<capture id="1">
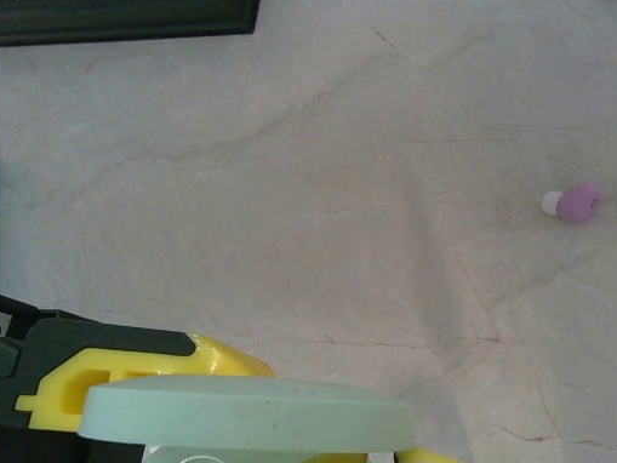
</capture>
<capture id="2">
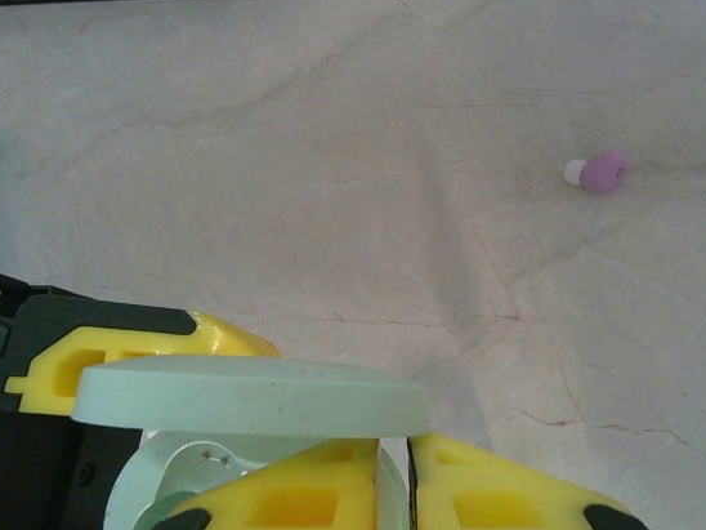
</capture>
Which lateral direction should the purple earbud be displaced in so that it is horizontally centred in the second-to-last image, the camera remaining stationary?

Left

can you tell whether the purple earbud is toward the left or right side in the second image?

Right

